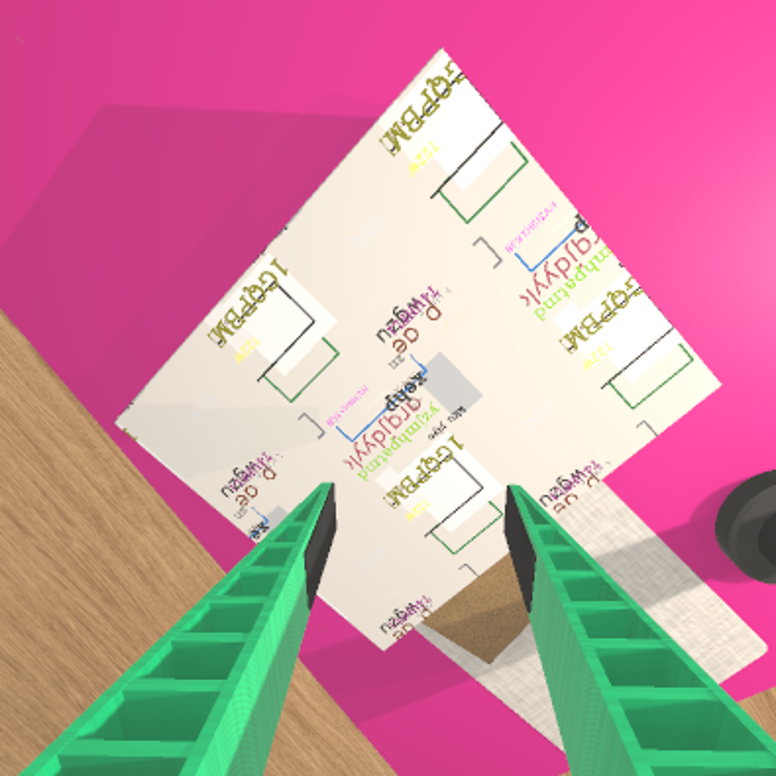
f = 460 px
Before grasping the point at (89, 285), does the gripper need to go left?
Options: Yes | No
Yes
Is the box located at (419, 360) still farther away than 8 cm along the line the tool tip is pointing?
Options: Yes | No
Yes
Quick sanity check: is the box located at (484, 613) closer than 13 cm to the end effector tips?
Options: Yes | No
No
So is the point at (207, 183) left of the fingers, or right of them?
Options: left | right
left
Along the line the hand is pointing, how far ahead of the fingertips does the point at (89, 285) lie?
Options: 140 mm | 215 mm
215 mm
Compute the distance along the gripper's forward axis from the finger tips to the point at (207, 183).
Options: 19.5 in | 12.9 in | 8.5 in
8.5 in
